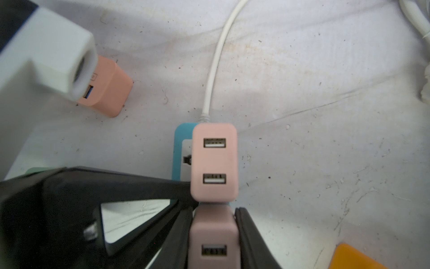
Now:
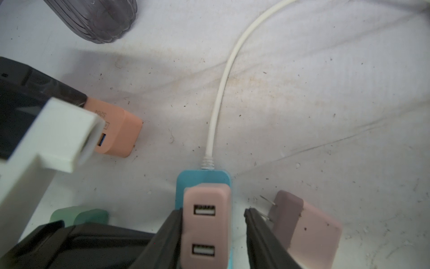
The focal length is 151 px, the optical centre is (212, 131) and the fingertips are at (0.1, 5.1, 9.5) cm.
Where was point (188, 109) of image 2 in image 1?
[183, 71]
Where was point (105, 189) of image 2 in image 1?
[90, 149]
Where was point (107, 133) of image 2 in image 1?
[95, 85]
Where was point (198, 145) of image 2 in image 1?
[193, 107]
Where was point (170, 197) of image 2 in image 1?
[165, 157]
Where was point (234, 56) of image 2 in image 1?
[230, 22]
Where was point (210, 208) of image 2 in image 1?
[219, 142]
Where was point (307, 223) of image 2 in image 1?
[293, 176]
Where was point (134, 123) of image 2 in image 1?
[125, 80]
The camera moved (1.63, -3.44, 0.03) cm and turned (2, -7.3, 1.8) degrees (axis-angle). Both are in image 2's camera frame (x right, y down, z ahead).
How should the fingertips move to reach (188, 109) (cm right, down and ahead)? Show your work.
Same point in image 1: (183, 71)
Lens distortion: small, but non-square pixels can throw off triangulation
Depth by eye ≈ 18.4 cm
Right of the camera ≈ -2.9 cm
Down from the camera ≈ -2.5 cm
Offset = (right, down, depth) - fingertips = (-2.9, -2.5, 18.4) - (0.1, 5.1, 9.5) = (-3.0, -7.6, 8.9) cm
Would closing now pinch that exact spot? no
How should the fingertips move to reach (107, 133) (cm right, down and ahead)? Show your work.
Same point in image 1: (95, 85)
Lens distortion: small, but non-square pixels can throw off triangulation
Depth by eye ≈ 15.7 cm
Right of the camera = (x - centre x) * depth / focal length = (107 - 212) * 15.7 / 151 = -10.9 cm
Down from the camera = (y - centre y) * depth / focal length = (133 - 131) * 15.7 / 151 = 0.2 cm
Offset = (right, down, depth) - fingertips = (-10.9, 0.2, 15.7) - (0.1, 5.1, 9.5) = (-11.0, -4.9, 6.2) cm
Would closing now pinch that exact spot? no
